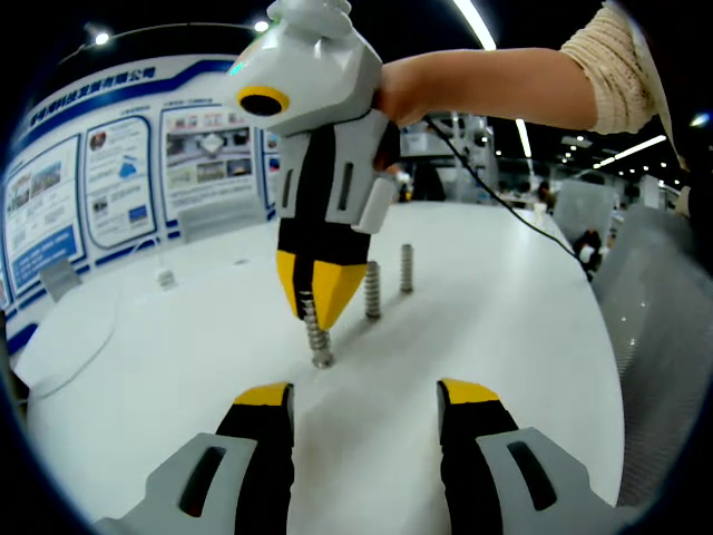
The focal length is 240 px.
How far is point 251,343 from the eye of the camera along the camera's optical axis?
0.647ft

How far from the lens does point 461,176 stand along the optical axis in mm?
2077

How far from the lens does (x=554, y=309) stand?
20.8 centimetres

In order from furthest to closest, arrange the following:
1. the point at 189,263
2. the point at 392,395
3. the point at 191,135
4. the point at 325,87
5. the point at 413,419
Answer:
1. the point at 191,135
2. the point at 189,263
3. the point at 392,395
4. the point at 413,419
5. the point at 325,87

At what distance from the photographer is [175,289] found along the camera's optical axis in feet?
1.070

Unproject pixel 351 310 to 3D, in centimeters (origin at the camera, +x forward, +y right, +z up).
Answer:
(25.2, -1.0, -4.0)

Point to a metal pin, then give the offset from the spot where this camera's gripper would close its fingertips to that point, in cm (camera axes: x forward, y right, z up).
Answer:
(323, 358), offset (5.2, -3.1, -0.5)

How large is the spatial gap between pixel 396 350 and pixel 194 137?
2.244 metres

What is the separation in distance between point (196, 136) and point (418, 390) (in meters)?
2.290

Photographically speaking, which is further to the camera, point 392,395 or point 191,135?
point 191,135

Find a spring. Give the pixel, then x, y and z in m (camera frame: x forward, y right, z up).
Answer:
(313, 330), at (0.157, -0.032, -0.039)

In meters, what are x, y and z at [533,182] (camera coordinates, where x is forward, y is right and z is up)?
(3.122, 3.031, 1.605)

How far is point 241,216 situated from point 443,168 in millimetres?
2112

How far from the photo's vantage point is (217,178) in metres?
1.679

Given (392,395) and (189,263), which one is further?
(189,263)

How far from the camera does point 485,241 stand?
0.503 m

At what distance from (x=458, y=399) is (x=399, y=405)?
6.0cm

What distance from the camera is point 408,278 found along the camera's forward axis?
277mm

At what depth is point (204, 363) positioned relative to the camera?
0.545 ft
